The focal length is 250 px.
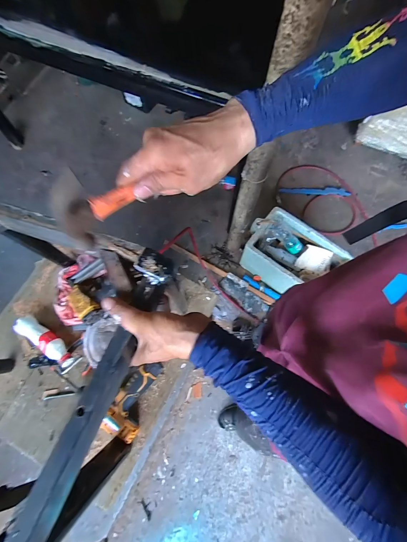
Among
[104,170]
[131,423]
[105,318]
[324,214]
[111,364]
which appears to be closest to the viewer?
[111,364]

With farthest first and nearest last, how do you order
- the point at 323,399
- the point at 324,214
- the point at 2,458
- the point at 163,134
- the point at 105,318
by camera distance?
the point at 324,214 > the point at 2,458 > the point at 105,318 > the point at 323,399 > the point at 163,134

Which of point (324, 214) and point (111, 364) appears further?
point (324, 214)

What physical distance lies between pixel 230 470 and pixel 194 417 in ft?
0.87

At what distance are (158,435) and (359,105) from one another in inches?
50.81

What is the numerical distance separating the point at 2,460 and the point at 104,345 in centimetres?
90.2

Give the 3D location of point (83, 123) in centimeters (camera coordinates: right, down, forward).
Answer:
(-75.5, -93.1, 156.4)

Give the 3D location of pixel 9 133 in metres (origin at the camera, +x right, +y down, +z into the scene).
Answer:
(-1.154, -0.818, 1.479)

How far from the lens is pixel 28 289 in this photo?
759 mm

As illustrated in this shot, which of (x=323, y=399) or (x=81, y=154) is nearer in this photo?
(x=323, y=399)

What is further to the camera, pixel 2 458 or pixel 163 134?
pixel 2 458

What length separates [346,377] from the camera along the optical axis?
24.5 centimetres

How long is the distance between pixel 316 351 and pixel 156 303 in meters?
0.24

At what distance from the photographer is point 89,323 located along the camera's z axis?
686 mm

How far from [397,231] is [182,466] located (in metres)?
1.62

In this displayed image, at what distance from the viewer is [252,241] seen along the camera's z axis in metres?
1.06

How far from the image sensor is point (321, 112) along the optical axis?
0.27m

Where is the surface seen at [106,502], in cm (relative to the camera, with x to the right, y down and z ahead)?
(-23.2, 55.4, 59.3)

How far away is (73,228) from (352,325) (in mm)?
320

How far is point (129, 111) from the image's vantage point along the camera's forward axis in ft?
5.19

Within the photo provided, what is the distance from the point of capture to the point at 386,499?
0.671 ft

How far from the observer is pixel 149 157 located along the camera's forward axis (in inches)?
9.64

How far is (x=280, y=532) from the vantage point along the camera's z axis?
41.64 inches
